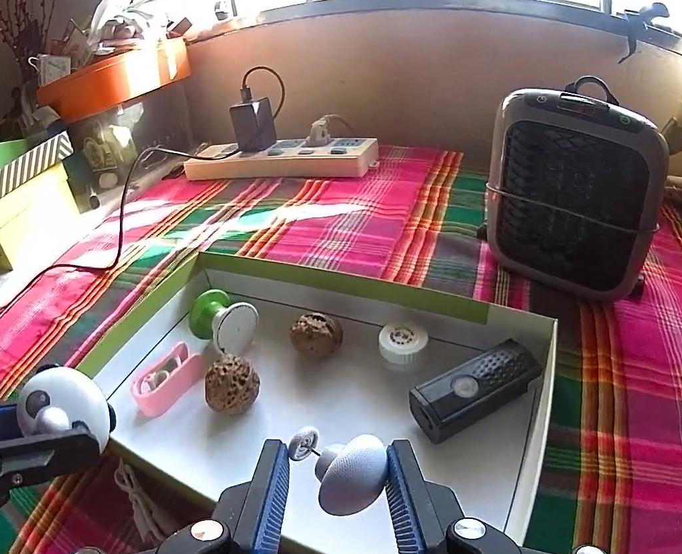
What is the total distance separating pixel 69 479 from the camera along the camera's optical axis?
0.579ft

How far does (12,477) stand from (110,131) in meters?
0.604

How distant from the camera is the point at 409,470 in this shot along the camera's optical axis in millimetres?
94

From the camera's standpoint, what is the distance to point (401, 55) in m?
0.508

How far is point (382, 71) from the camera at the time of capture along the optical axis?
53.2cm

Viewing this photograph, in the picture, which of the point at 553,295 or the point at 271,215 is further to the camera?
the point at 271,215

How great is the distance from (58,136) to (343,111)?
418mm

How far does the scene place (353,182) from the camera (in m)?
0.442

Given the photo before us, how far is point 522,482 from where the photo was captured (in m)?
0.149

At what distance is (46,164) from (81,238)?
136mm

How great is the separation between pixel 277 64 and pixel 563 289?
1.775ft

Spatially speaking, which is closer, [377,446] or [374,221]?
[377,446]

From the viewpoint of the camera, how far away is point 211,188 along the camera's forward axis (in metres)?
0.494

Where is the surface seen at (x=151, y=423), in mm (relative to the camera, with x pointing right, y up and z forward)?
(-108, -80, 203)

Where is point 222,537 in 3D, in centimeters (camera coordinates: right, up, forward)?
(-2.4, -5.1, 6.7)

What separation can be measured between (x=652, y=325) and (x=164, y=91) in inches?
28.45

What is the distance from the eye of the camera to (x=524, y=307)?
252 millimetres

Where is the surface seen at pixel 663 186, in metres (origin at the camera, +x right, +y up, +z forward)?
(0.192, 0.065, 0.185)

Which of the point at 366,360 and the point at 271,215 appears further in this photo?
the point at 271,215

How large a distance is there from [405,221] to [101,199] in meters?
0.484

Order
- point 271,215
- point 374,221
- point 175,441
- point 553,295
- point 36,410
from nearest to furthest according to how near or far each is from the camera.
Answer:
1. point 36,410
2. point 175,441
3. point 553,295
4. point 374,221
5. point 271,215

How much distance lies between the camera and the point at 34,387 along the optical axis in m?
0.132

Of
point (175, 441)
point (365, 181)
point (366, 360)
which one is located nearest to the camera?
point (175, 441)
